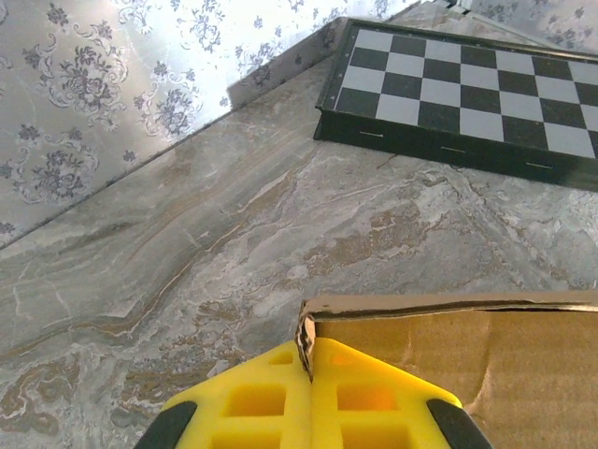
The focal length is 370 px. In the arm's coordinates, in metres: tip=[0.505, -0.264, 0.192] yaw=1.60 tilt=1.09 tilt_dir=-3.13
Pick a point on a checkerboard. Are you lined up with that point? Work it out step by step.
Checkerboard: pixel (511, 95)
Spot straight below the gripper: (305, 442)
Offset right in the picture: about 0.212 m
Offset up in the picture: about 0.302 m
Picture right, in the arm's axes = (cos(yaw), sin(yaw)) = (cos(1.60), sin(1.60)) = (-0.029, 1.000)
Picture up, in the arm's axes = (-sin(yaw), cos(yaw)) = (-1.000, -0.029)
Move = offset right * picture right + offset up * picture up = 0.212 * (-0.029, 1.000) + 0.302 * (-1.000, -0.029) = (-0.308, 0.203) m
Target = tip + move = (0.505, -0.264) + (-0.308, 0.203) = (0.197, -0.061) m
Length of the move = sqrt((-0.308)^2 + 0.203^2) = 0.369 m
Lined up (within 0.02 m)? 0.369 >= 0.02, so no
